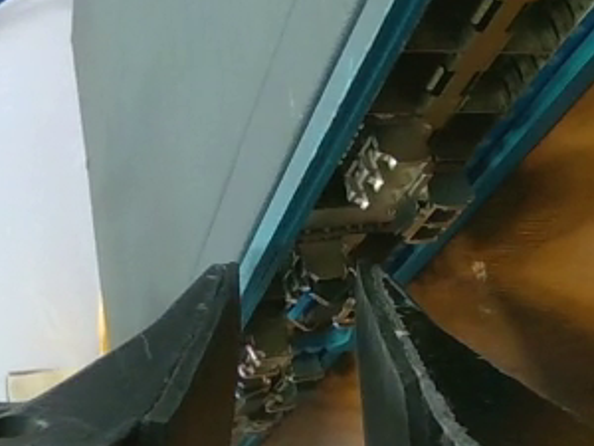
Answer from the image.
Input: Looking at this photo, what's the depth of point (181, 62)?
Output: 189 mm
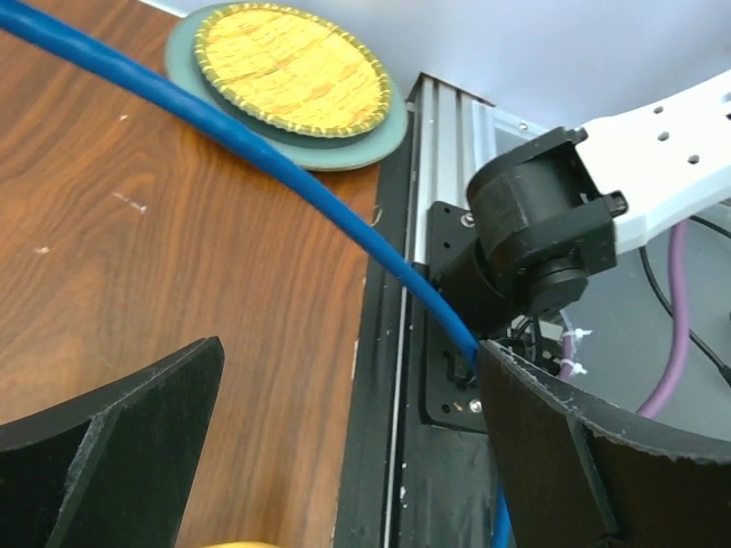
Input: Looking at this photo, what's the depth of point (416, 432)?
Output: 290 mm
